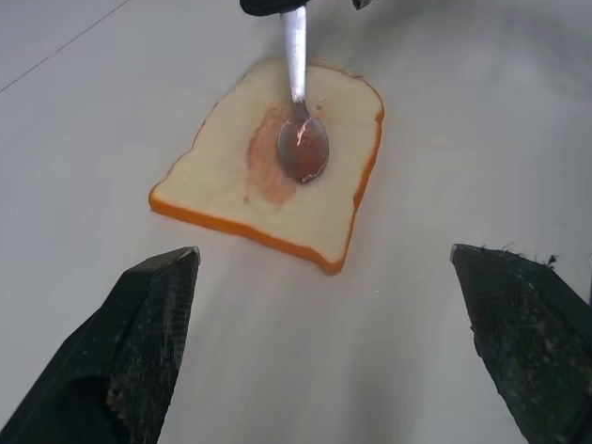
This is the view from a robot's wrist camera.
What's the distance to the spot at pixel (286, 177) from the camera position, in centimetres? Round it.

21 cm.

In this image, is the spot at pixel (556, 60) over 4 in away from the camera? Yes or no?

Yes.

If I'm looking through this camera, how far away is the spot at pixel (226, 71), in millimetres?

276 mm.

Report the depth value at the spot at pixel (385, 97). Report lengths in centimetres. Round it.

26 cm.

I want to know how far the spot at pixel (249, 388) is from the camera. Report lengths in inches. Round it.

6 in.

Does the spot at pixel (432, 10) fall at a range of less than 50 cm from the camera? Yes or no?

Yes.

